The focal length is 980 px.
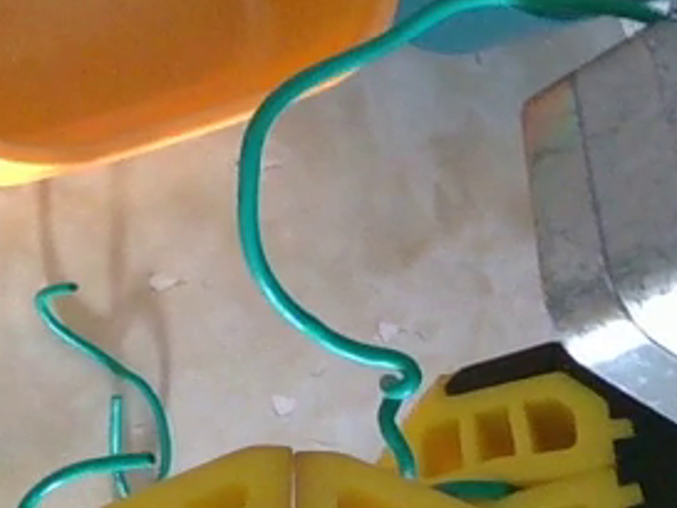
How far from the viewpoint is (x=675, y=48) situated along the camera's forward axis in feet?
0.394

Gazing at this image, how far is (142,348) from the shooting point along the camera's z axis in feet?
0.962

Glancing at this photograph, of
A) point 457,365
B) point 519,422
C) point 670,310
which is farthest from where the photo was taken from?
point 457,365

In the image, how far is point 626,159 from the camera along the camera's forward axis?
0.382 feet

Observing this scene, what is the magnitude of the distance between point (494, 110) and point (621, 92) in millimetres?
267

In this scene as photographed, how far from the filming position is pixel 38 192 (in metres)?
0.285

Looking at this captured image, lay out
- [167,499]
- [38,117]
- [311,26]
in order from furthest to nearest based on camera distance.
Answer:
[311,26] → [38,117] → [167,499]

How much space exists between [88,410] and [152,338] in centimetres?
2.8

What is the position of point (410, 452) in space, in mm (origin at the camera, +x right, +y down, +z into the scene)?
(14, 38, 194)

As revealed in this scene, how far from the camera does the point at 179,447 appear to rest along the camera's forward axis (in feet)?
0.963

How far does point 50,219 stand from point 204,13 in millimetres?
89

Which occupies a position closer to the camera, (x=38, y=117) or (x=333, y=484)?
(x=333, y=484)

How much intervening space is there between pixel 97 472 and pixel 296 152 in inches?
4.84

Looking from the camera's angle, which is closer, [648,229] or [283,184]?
[648,229]

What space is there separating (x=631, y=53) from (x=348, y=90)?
9.16 inches

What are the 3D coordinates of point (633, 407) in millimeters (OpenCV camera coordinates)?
(49, 25, 169)

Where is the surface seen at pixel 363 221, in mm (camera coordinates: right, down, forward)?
(8, -12, 343)

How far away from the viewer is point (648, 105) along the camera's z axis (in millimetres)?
117

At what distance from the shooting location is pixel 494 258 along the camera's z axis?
0.369 m

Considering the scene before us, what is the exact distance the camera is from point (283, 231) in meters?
0.326

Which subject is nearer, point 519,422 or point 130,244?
point 519,422

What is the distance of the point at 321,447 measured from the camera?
31.7 centimetres

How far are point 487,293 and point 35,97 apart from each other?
0.175 m
